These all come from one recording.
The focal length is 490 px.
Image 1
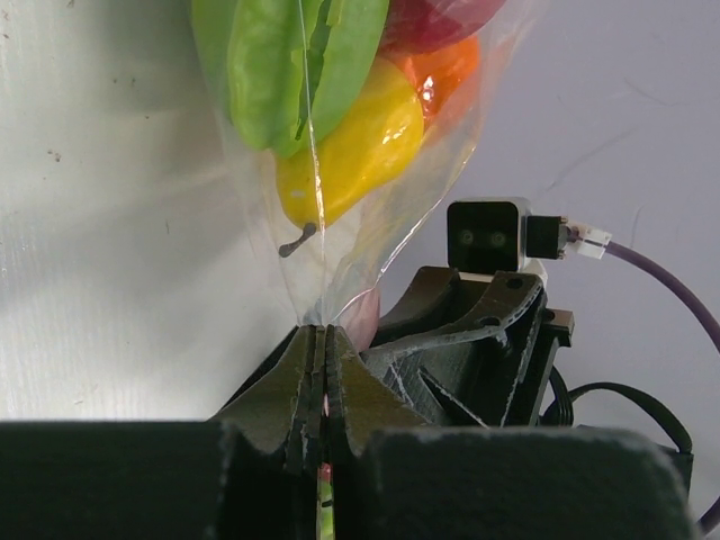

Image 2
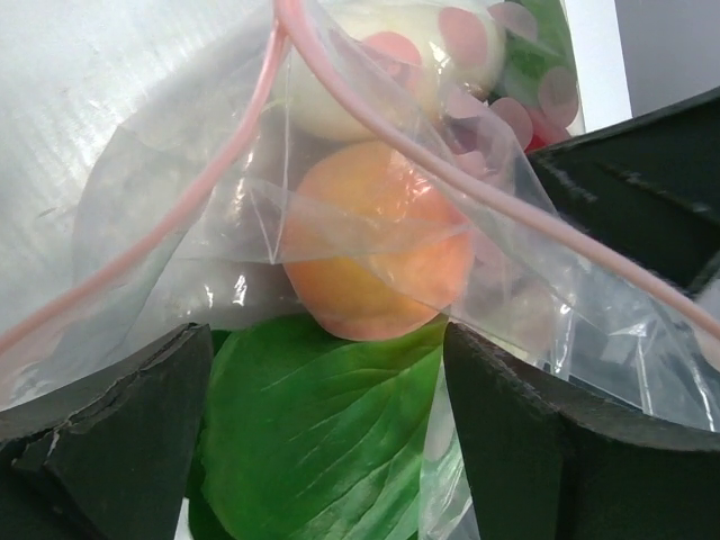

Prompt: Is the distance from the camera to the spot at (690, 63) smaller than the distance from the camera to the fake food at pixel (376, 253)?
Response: no

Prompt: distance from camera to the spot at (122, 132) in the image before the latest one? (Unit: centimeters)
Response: 18.4 centimetres

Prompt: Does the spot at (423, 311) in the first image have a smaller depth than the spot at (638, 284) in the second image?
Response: no

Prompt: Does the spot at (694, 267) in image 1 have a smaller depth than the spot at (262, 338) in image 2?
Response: no

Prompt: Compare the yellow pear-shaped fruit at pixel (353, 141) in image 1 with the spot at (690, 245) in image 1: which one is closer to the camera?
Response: the yellow pear-shaped fruit at pixel (353, 141) in image 1

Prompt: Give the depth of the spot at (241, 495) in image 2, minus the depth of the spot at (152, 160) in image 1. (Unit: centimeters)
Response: -5.0 centimetres

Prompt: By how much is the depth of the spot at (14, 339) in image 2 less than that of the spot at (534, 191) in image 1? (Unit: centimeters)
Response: 43.8 centimetres

